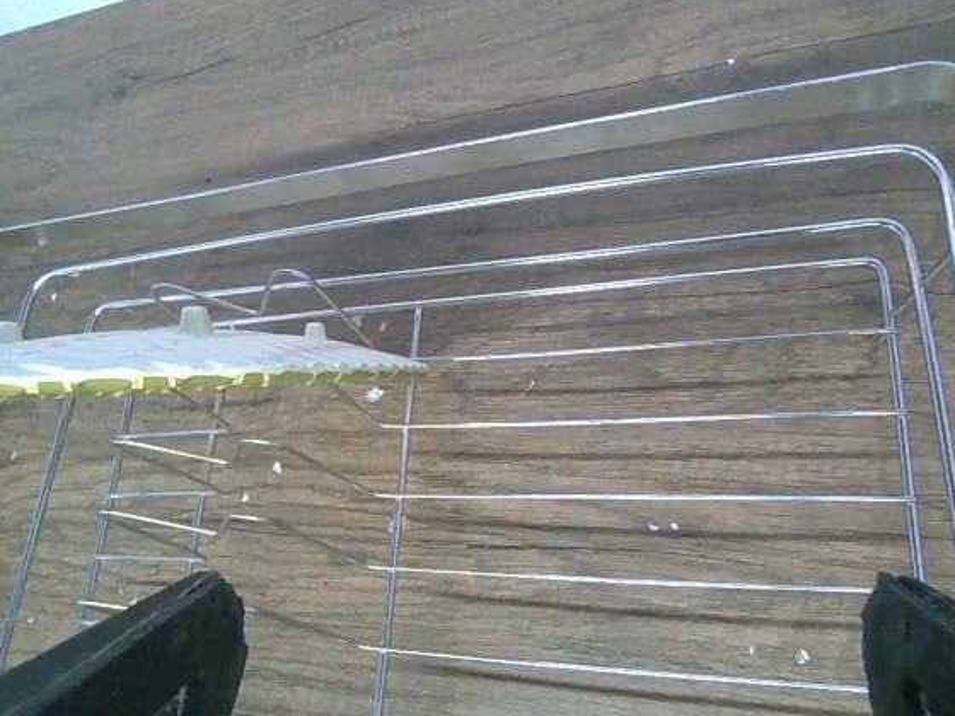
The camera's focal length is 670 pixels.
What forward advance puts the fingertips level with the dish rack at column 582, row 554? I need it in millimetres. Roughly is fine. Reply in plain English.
Only counting the approach direction, the dish rack at column 582, row 554 is forward of the fingertip plane by 146 mm.
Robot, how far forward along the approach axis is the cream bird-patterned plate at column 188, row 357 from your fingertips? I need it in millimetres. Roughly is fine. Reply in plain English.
Counting only the direction the gripper points, the cream bird-patterned plate at column 188, row 357 is ahead of the jaw tips by 84 mm.
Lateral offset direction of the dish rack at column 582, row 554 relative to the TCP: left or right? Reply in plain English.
In this image, the dish rack at column 582, row 554 sits on the gripper's right.
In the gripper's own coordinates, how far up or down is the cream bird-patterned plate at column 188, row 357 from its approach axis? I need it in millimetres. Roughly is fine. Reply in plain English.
In the eye-in-hand camera, the up/down gap between the gripper's aim and the cream bird-patterned plate at column 188, row 357 is 3 mm up.
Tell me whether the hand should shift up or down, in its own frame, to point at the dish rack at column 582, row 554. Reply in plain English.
For pointing at the dish rack at column 582, row 554, the required vertical shift in the tool frame is down.
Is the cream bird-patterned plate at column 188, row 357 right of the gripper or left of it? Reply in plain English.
To center on the cream bird-patterned plate at column 188, row 357, the arm must translate left.
